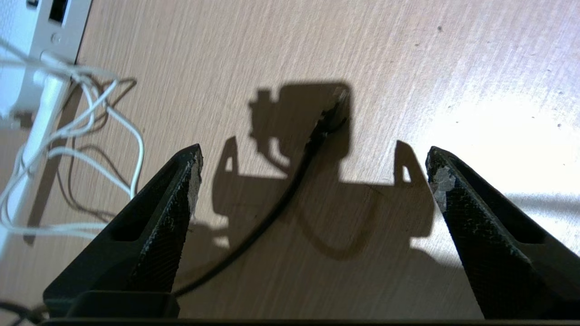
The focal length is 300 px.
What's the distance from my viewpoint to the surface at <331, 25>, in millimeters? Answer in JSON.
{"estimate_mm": 177}

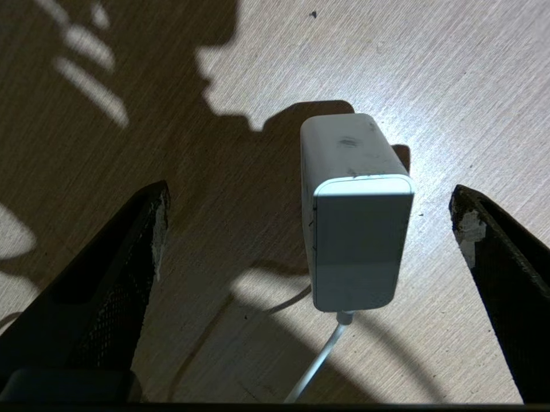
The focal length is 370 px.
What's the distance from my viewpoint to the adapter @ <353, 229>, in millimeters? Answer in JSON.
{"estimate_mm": 109}

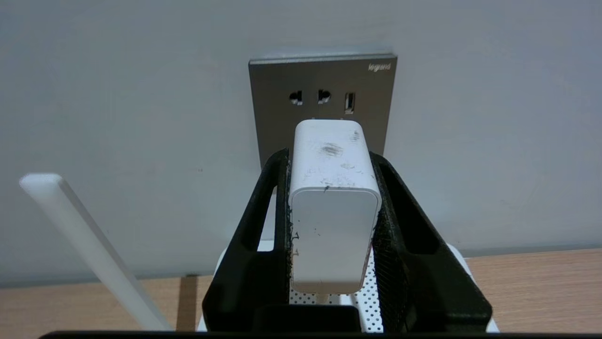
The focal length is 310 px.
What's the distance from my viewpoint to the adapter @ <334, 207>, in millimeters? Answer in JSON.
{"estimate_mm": 97}

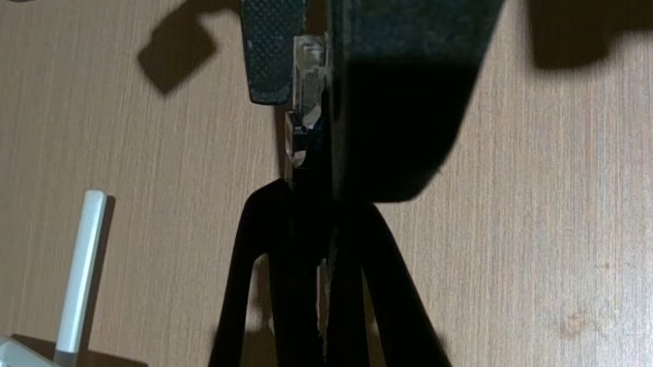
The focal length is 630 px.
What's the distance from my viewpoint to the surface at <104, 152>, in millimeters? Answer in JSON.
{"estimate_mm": 402}

